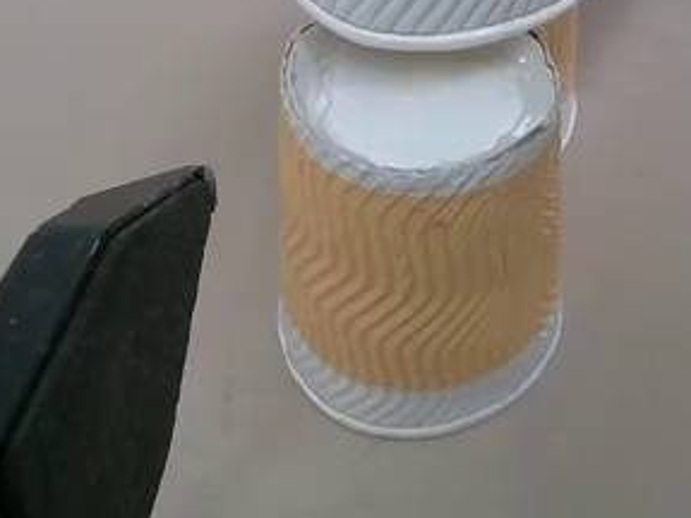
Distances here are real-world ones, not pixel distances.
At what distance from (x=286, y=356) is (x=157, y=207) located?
0.14 m

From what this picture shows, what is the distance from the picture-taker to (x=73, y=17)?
0.992ft

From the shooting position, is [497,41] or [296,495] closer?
[497,41]

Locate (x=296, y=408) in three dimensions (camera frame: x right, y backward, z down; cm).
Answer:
(-1.1, -22.3, 3.3)

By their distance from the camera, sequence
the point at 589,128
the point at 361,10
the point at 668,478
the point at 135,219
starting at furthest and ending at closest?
the point at 589,128
the point at 668,478
the point at 361,10
the point at 135,219

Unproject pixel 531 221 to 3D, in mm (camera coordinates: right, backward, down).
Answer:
(35, -177, -7)

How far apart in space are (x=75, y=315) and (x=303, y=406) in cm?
15.5

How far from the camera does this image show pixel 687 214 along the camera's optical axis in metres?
0.25

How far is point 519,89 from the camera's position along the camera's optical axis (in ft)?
0.54

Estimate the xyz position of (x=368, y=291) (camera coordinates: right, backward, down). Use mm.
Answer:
(5, -181, 6)

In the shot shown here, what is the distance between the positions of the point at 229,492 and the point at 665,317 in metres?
0.11

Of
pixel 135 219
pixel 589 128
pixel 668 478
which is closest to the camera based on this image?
pixel 135 219

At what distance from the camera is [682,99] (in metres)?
0.27

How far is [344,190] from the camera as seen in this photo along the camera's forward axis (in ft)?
0.54

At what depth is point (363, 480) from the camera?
21.2 cm

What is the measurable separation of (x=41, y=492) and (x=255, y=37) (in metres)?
0.24

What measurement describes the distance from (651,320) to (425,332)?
72mm

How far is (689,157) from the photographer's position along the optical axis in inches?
10.13

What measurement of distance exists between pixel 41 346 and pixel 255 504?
15.0cm

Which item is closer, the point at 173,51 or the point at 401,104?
the point at 401,104

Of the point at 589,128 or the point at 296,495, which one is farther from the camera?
the point at 589,128

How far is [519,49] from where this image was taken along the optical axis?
169mm

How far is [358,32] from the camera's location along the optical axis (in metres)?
0.16
